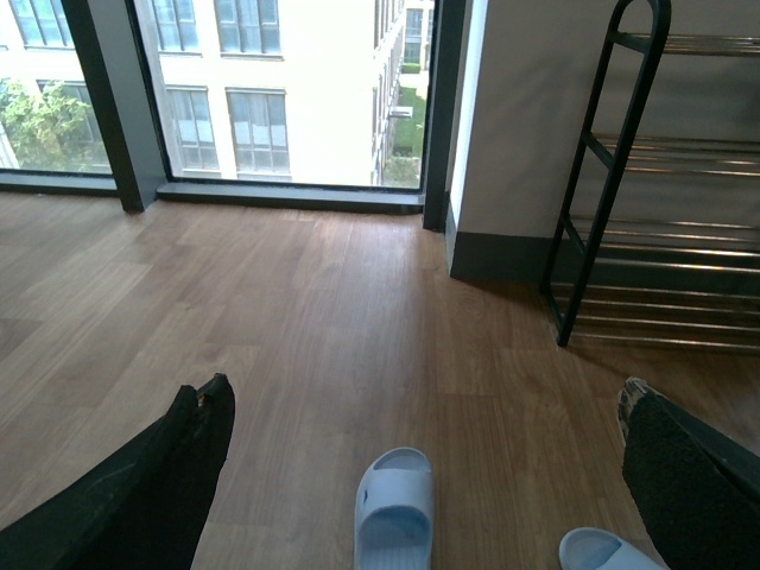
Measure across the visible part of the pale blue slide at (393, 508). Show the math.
Actual span ≈ 9.0 cm
Edges: (355, 508), (432, 508)
Span in the image = 432 − 355 = 77 px
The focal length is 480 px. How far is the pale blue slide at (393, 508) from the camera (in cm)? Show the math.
Distance = focal length × actual span / span in the image = 480 × 9.0 / 77 = 56.1 cm
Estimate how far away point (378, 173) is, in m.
1.478
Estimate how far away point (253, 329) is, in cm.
90.9
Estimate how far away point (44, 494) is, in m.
0.614
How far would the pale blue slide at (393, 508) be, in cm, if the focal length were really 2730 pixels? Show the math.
Distance = focal length × actual span / span in the image = 2730 × 9.0 / 77 = 319.1 cm
